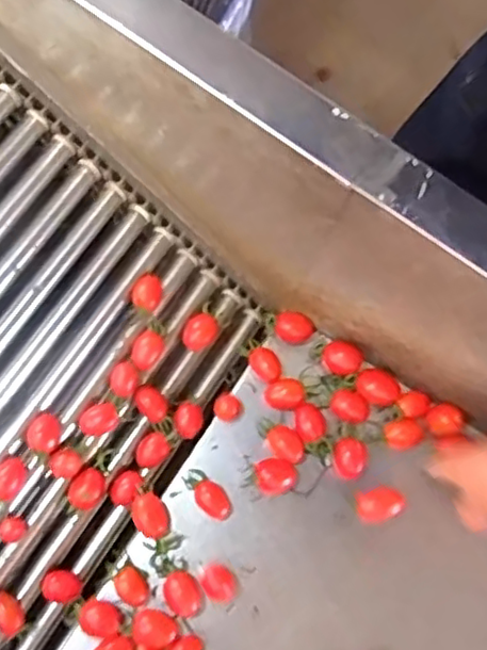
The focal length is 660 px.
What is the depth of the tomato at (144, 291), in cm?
60.7
